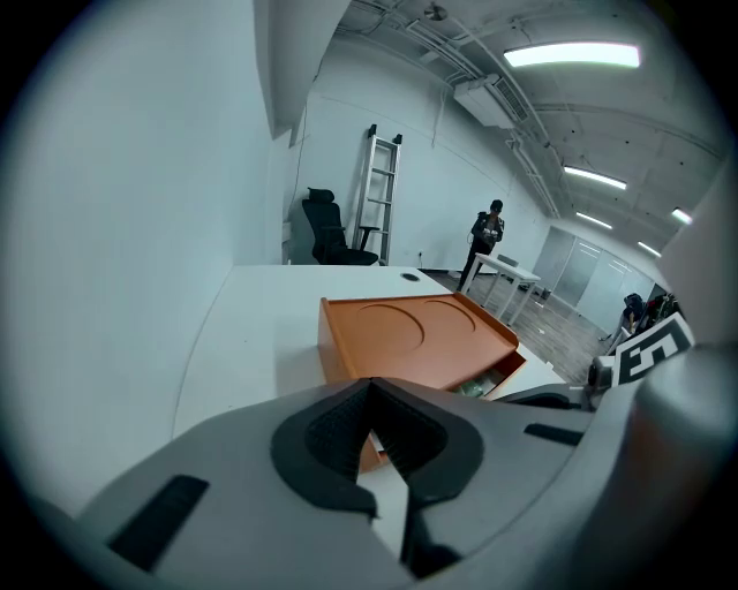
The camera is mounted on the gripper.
Query: What is the depth value of the surface at 404,190 in metres? Round it.
Result: 2.3
Query: The surface at 527,334 is how far from the camera in metres? Round it.
Result: 2.0
Query: From where the camera stands, is the surface at 285,204 or the surface at 475,202 closer?
Result: surface at 285,204
Query: From the camera, how far is the surface at 355,214 in metres? Round it.
Result: 2.2
Query: What's the length of the vector from the surface at 475,202 to the surface at 355,214 in metres? Round it.
Result: 2.6
Query: Where along the depth axis is the surface at 314,142, counting from the camera in metres? Round it.
Result: 1.5
Query: What's the range from the camera to the surface at 293,189 in metres? Round it.
Result: 1.6
